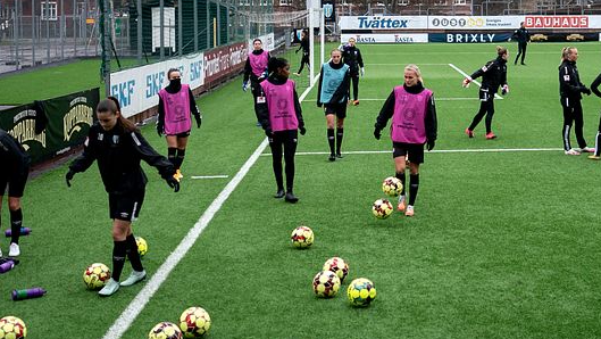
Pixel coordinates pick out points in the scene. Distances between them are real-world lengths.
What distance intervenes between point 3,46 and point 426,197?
3891cm

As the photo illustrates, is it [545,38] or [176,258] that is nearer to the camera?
[176,258]

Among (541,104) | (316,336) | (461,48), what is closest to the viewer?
(316,336)

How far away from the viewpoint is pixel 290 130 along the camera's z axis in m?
15.1

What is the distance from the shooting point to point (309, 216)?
46.2 feet

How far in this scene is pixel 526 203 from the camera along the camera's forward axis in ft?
48.6

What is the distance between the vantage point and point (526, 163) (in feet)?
61.6

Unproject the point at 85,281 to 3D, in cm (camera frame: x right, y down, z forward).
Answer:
(-228, 119, 1042)

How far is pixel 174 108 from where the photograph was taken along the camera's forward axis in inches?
699

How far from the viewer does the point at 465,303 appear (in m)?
9.65

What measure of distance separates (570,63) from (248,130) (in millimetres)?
9105

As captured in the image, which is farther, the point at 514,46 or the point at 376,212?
the point at 514,46

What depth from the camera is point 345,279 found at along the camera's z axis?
415 inches

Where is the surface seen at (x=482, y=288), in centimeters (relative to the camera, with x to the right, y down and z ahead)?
(191, 124, 1017)

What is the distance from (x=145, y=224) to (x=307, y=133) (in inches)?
421

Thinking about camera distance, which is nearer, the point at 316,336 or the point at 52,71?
the point at 316,336

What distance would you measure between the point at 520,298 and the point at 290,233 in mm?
4048

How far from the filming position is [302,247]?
39.6ft

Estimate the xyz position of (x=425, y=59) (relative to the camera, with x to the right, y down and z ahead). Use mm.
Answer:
(6774, -5937, 52776)

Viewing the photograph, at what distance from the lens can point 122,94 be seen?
77.1 feet

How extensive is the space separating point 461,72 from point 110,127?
112 feet

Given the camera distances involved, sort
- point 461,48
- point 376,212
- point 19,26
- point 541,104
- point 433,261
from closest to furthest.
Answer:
point 433,261 → point 376,212 → point 541,104 → point 19,26 → point 461,48

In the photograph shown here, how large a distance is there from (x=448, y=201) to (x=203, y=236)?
4119 mm
